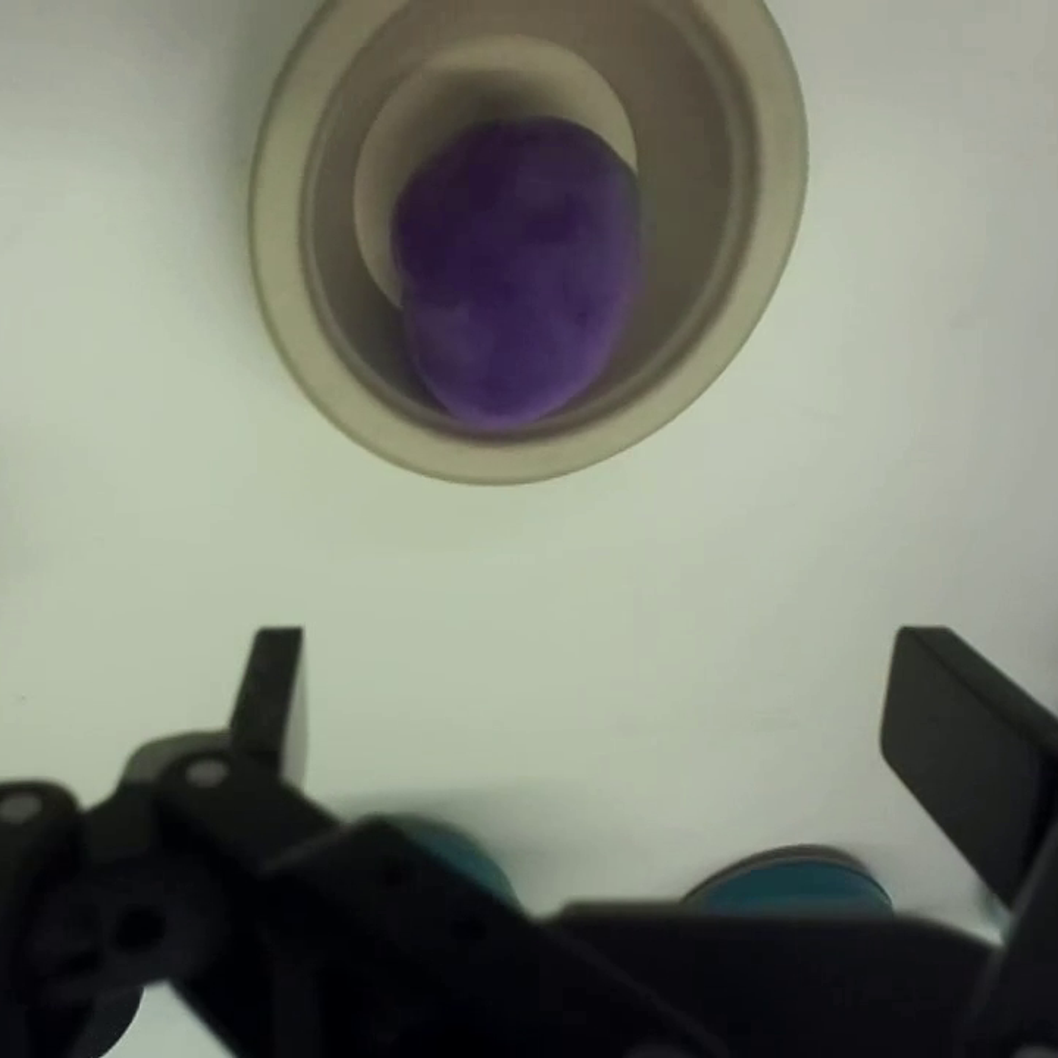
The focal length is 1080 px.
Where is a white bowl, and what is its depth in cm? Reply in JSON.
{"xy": [279, 249], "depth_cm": 28.2}
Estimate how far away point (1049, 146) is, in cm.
35.3
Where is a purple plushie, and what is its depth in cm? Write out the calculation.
Location: (520, 274)
Edges: (508, 120), (526, 424)
Apparent span = sqrt((526 - 508)^2 + (424 - 120)^2) = 305 px
Real span ≈ 8.0 cm
Depth = focal length * real span / apparent span = 1080 * 8.0 / 305 = 28.3 cm
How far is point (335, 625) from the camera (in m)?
0.384
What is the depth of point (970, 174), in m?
0.352
